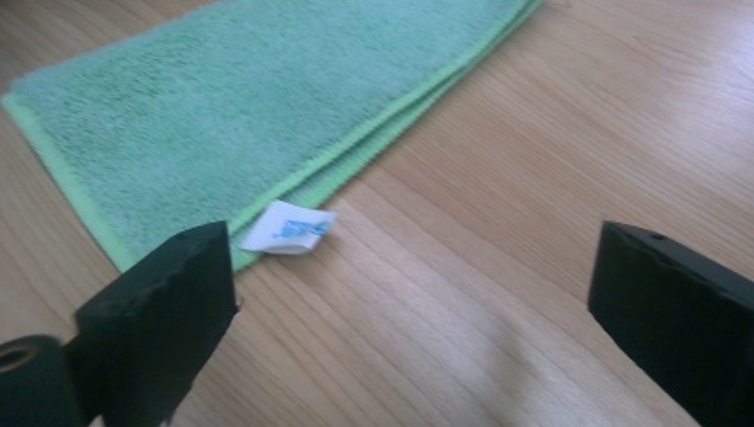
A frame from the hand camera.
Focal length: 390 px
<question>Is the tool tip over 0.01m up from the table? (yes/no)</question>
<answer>Yes</answer>
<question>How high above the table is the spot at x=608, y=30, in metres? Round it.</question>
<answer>0.00m</answer>
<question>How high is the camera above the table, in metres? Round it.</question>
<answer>0.13m</answer>
